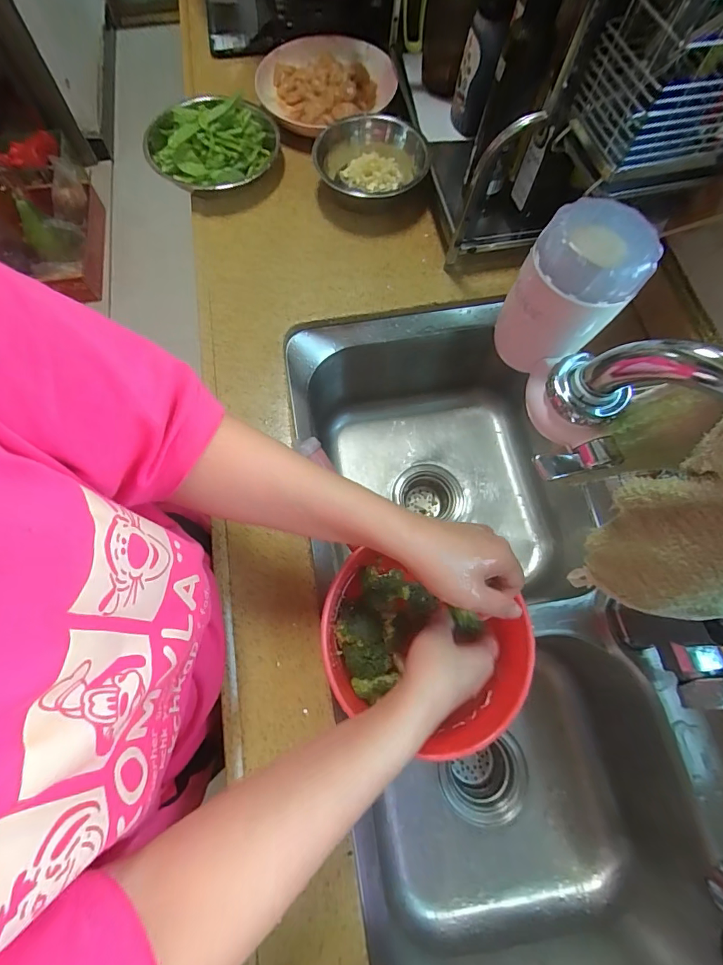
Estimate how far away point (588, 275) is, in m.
0.246
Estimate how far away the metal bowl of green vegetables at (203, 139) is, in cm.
62.5
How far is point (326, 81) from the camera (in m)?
0.657
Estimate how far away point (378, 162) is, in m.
0.582
